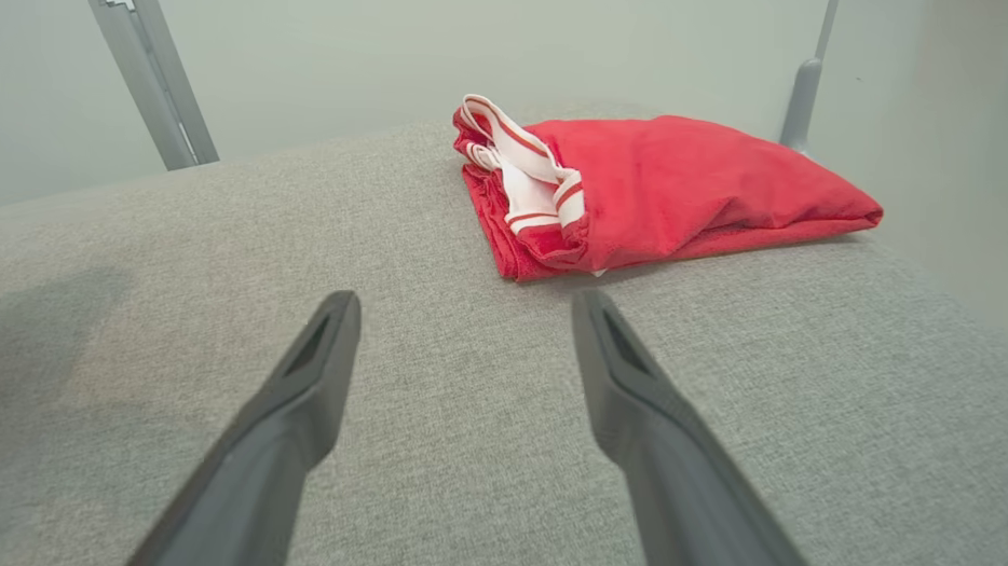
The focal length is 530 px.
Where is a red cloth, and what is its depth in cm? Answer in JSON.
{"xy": [601, 195], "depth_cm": 27.8}
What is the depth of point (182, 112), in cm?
72.9
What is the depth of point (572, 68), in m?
0.80
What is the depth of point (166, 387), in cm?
23.4
